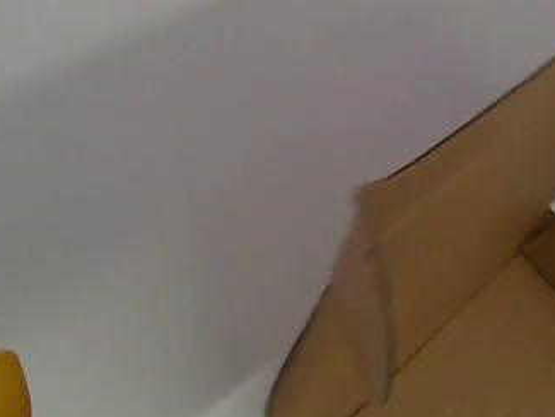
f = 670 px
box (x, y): column 506, row 402
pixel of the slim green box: Not visible.
